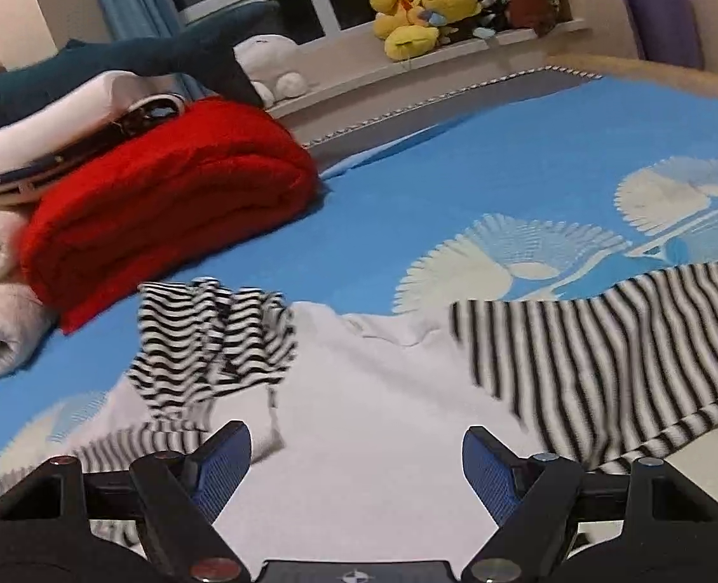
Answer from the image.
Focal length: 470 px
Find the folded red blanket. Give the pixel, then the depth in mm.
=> x=170, y=200, 749 mm
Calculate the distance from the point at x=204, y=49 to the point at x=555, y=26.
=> 1015 mm.
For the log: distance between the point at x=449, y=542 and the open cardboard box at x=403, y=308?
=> Open cardboard box not visible.
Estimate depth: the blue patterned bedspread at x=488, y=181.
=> 688 mm.
